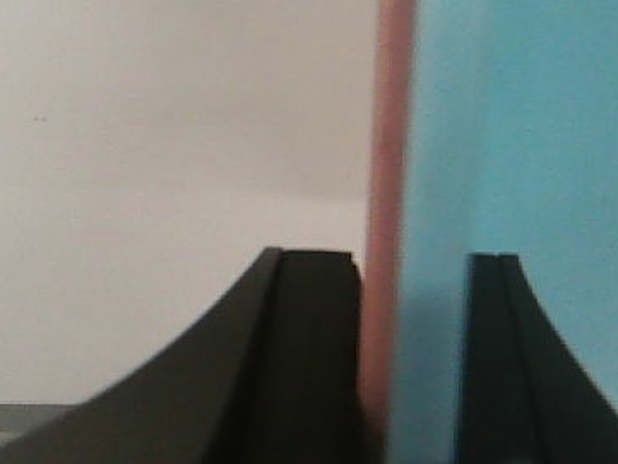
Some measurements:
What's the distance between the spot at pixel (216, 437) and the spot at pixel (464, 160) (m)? 0.131 metres
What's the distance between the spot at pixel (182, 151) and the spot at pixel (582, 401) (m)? 0.202 metres
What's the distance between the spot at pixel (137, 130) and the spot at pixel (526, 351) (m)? 0.198 metres
